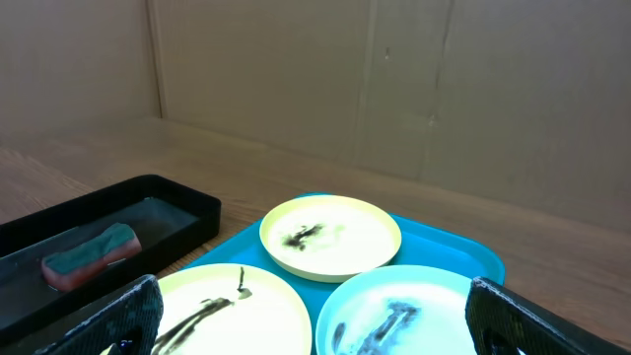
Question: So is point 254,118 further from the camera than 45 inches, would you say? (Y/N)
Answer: N

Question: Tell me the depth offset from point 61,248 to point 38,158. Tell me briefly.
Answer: Point 38,158 is farther by 10.8 inches.

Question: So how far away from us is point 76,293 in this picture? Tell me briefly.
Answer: Estimated at 11.8 inches.

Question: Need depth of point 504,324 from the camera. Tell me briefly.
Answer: It's about 3.0 inches away.

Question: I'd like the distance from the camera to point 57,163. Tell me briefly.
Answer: Depth: 26.0 inches.

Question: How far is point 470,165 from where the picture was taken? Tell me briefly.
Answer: Estimated at 22.5 inches.

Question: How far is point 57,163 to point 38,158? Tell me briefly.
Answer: Approximately 2.4 inches.

